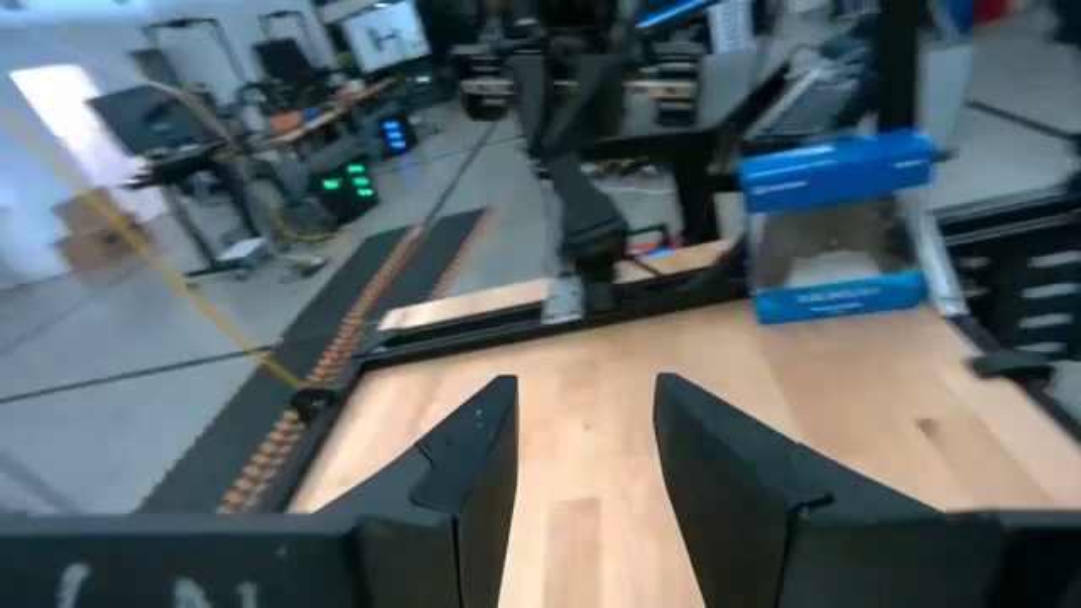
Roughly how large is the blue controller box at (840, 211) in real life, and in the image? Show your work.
Real size ≈ 18.9 cm
Opposite edges: (832, 141), (852, 313)
Size in pixels = √((852 - 832)² + (313 - 141)²) = 173 px
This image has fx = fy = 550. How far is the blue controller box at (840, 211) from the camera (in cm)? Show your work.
Distance = focal length · real size / size in pixels = 550 · 18.9 / 173 = 60.1 cm
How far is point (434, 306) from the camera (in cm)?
90.7
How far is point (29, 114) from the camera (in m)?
4.476
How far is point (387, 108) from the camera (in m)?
5.778
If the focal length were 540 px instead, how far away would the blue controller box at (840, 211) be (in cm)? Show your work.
Distance = focal length · real size / size in pixels = 540 · 18.9 / 173 = 59.0 cm
